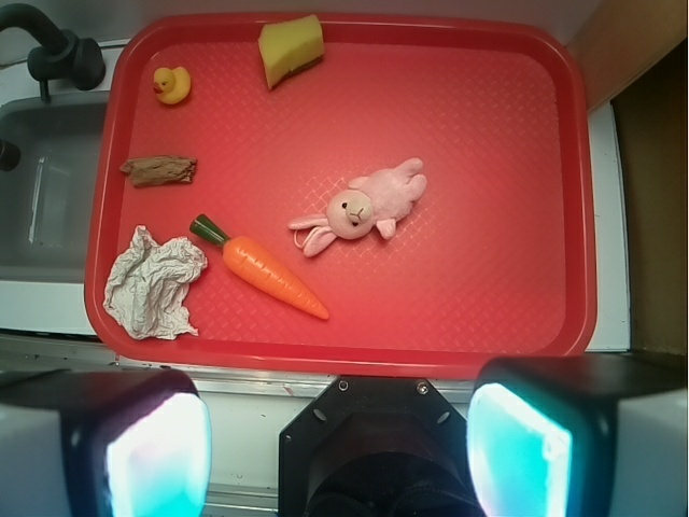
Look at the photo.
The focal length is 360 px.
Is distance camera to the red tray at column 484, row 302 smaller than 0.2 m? No
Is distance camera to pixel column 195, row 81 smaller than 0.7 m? Yes
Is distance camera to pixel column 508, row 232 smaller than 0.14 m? No
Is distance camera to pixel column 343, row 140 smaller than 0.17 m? No
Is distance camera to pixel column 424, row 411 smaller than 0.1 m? No
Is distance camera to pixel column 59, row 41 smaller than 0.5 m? Yes
